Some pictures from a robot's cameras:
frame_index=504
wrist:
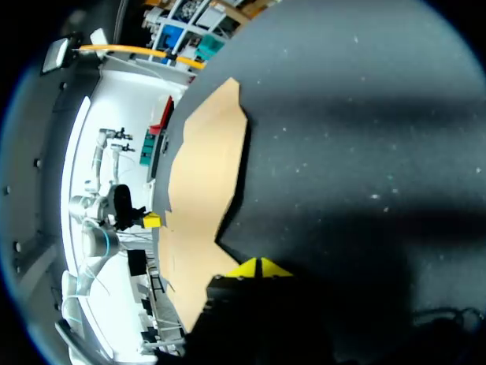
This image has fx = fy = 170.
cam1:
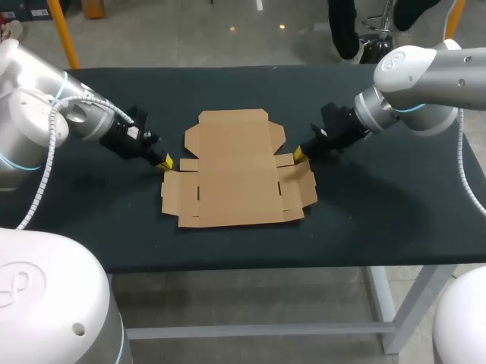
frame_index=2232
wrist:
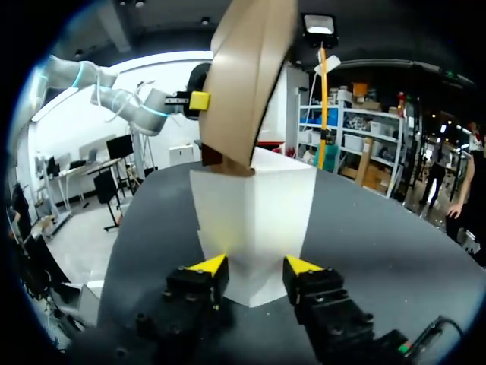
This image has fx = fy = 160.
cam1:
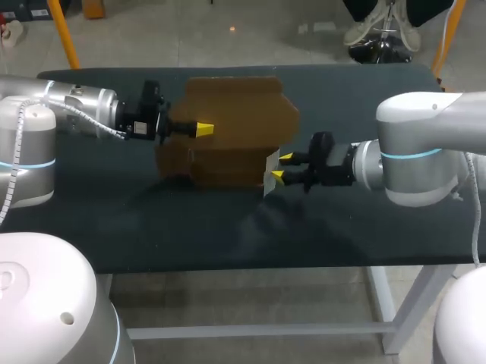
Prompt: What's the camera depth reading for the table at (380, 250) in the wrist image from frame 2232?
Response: Roughly 193 millimeters.

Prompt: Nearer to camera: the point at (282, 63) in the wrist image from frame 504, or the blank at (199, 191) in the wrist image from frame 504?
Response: The point at (282, 63) in the wrist image from frame 504.

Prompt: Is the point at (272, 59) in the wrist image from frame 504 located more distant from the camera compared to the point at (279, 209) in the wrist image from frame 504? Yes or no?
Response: Yes.

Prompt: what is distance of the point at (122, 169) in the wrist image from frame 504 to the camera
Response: Roughly 2449 millimeters.

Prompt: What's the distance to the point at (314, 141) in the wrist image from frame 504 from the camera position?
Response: Roughly 82 millimeters.

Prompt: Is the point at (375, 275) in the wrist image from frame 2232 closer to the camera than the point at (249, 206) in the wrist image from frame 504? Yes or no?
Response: No.

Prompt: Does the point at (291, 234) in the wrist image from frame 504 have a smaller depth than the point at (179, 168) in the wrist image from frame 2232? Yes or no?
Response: Yes.

